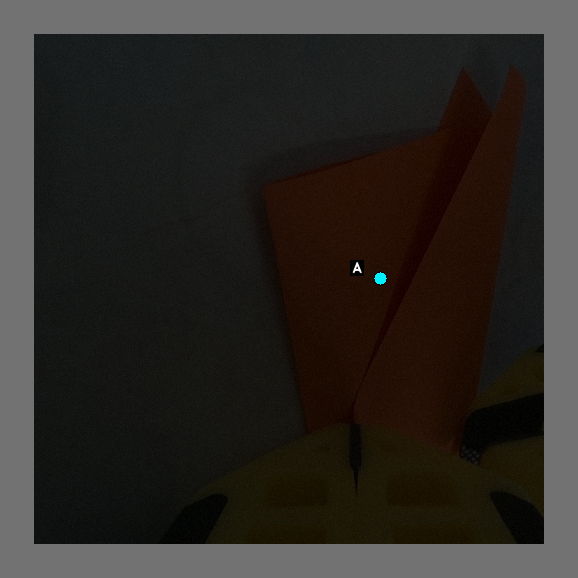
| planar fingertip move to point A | 5 millimetres to the right; 36 millimetres up. |
